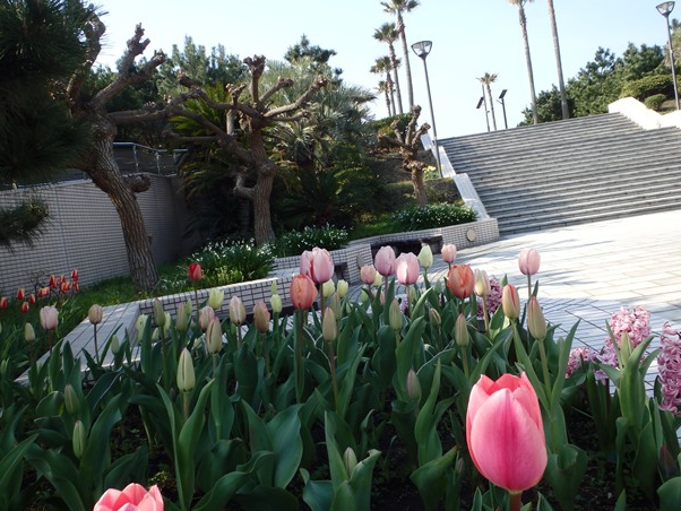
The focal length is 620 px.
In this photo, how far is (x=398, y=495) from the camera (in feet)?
6.40

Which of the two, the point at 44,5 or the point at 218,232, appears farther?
the point at 218,232

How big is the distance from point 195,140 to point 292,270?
512cm

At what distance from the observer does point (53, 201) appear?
35.3 ft

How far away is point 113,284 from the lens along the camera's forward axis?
1109 centimetres

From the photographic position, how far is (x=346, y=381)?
1943mm

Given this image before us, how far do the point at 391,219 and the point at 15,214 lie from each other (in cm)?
1097

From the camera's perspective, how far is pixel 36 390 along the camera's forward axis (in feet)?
8.02

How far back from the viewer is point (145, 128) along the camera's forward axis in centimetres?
2342

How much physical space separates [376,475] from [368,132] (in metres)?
18.6

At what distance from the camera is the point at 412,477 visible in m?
1.51

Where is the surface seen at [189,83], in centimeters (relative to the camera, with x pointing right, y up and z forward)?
(-246, 281, 1007)

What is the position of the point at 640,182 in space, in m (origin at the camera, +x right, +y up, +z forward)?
(7.87, 1.91, 16.30)

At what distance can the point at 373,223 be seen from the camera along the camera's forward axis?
16718 mm

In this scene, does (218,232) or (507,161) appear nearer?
(218,232)

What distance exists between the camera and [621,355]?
187 cm

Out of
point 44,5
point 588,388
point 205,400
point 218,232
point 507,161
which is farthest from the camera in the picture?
point 507,161

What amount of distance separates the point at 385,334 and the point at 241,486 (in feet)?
3.46

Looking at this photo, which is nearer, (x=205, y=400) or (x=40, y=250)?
(x=205, y=400)

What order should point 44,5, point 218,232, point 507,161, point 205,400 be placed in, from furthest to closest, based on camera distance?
1. point 507,161
2. point 218,232
3. point 44,5
4. point 205,400

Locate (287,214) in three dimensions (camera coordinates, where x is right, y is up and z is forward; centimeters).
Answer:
(-133, 105, 1574)

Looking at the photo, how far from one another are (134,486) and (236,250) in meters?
7.85

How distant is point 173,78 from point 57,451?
30.8 meters
